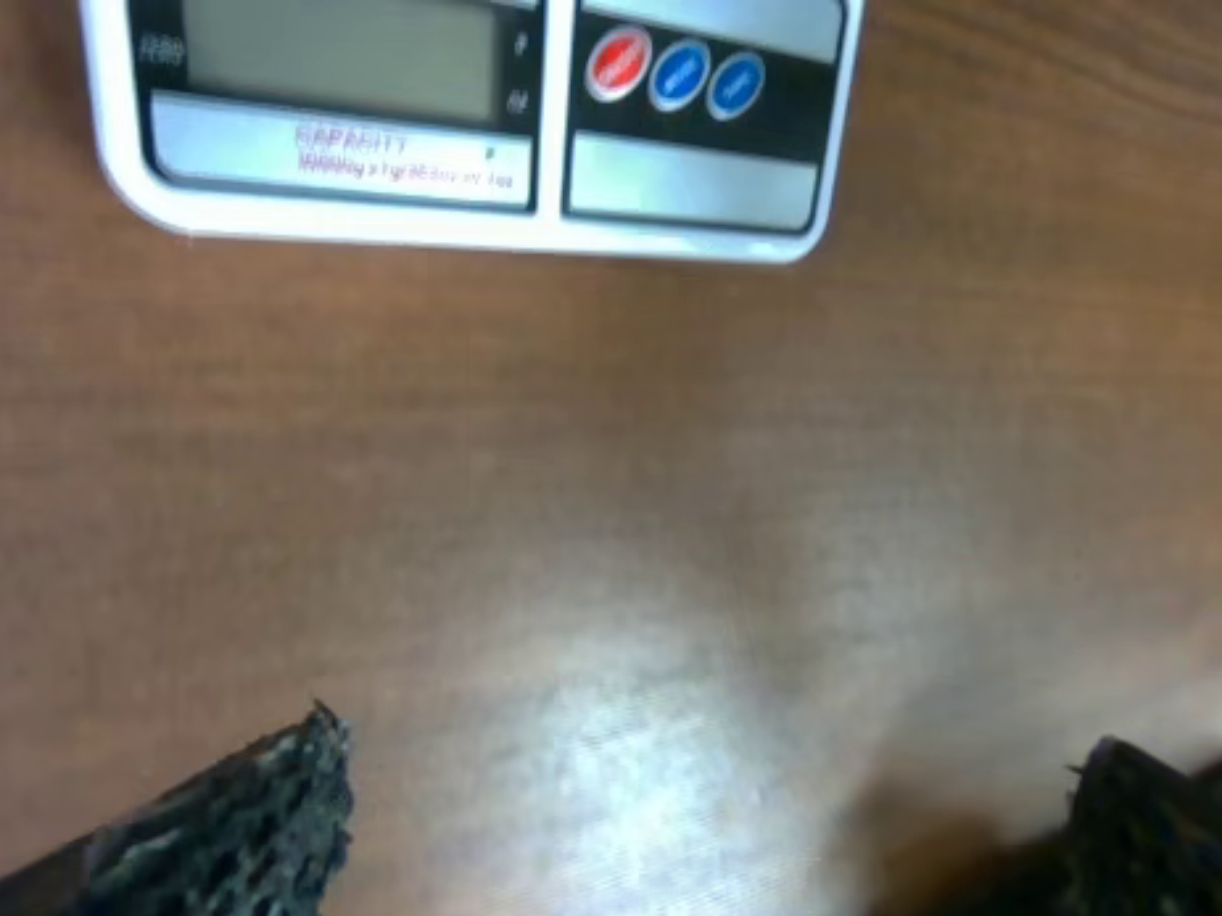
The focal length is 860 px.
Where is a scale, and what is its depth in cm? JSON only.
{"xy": [584, 128], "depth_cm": 17.8}
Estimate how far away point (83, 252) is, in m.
0.151
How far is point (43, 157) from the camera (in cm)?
14.5
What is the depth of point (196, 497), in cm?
17.0
